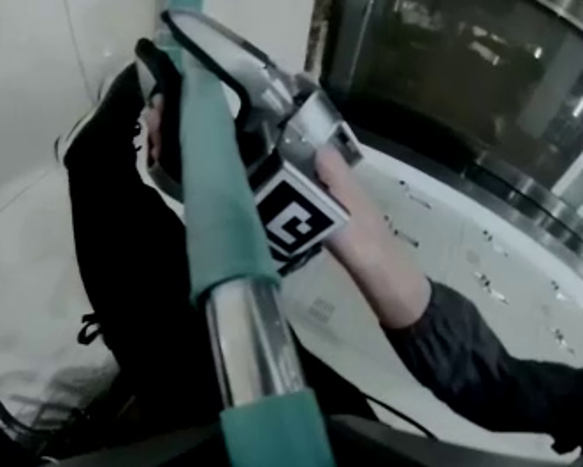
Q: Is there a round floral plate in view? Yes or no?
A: no
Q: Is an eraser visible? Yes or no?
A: no
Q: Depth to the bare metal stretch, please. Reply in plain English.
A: The camera is 7.4 cm from the bare metal stretch.
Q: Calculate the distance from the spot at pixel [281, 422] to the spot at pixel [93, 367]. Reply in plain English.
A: Around 98.7 cm, point to point.
